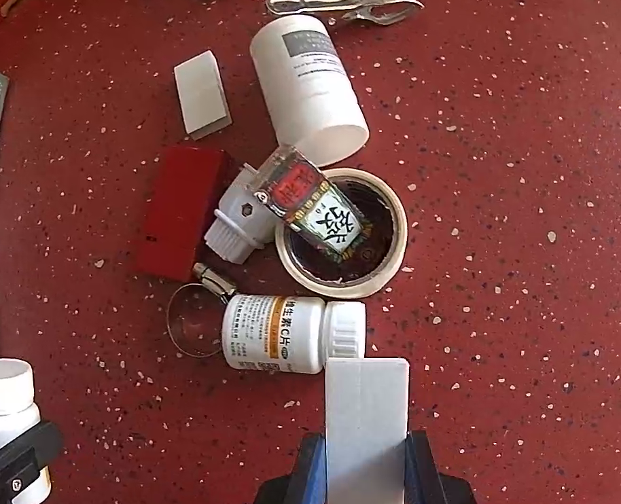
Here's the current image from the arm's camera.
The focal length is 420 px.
Tell me if the hose clamp at (196, 320) is beyond 40 cm from the camera. Reply YES or NO.

NO

depth from camera for the flat white block at (367, 436)
In cm, please. Digits only.

10.8

The tape roll at (398, 238) or the red box at (179, 212): which one is farther away from the camera?

red box

Give me the range from the camera to the surface at (181, 281). In cm, please. Digits only.

23.1

What's the camera's distance to the surface at (541, 71) (cm)? Digits only.

23.4

